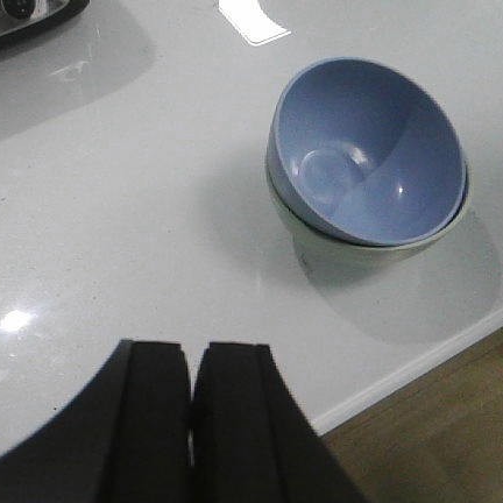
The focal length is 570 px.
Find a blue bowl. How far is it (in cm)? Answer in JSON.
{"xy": [366, 163], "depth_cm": 42.6}
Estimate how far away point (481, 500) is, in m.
1.061
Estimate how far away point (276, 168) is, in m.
0.354
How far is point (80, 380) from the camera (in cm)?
37.0
